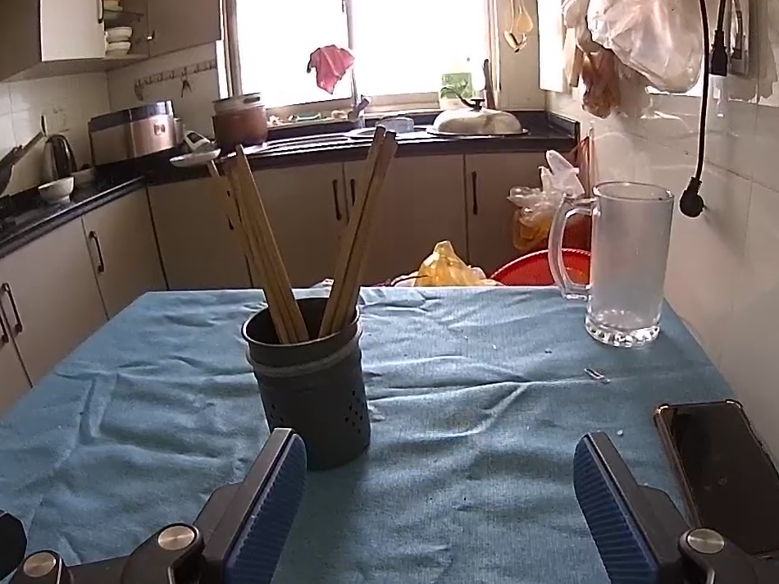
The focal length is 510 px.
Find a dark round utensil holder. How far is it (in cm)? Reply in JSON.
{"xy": [312, 385], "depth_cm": 31.3}
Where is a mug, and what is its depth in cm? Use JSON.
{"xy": [631, 215], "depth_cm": 43.8}
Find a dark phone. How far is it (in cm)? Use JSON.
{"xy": [735, 492], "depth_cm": 28.0}
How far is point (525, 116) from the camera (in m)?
1.752
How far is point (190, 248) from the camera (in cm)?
160.7
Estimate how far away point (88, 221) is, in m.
1.213
